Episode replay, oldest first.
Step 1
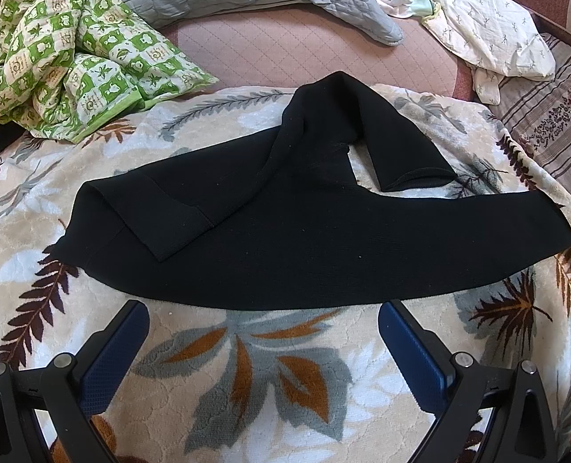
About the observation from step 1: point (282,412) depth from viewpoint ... 14.6 cm
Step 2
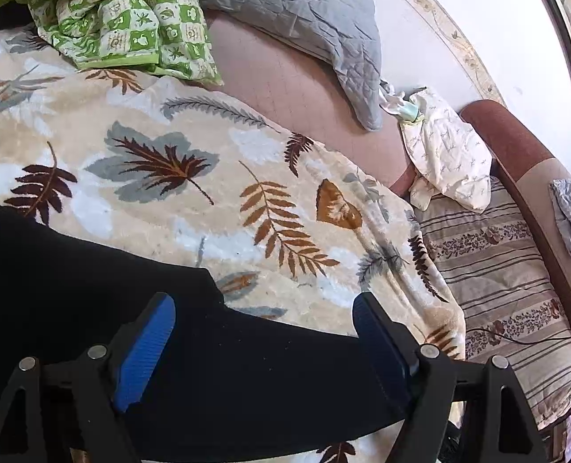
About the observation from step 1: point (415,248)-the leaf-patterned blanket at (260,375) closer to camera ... The leaf-patterned blanket at (260,375)
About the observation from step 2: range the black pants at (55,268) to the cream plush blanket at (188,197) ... 16.6 cm
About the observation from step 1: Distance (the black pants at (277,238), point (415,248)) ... 12.4 cm
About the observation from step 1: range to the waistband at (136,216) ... 20.8 cm
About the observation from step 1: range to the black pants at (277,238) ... 21.2 cm
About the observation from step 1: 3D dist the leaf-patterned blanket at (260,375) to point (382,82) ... 56.7 cm
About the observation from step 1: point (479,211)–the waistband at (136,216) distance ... 35.5 cm
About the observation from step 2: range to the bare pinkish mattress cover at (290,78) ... 51.9 cm
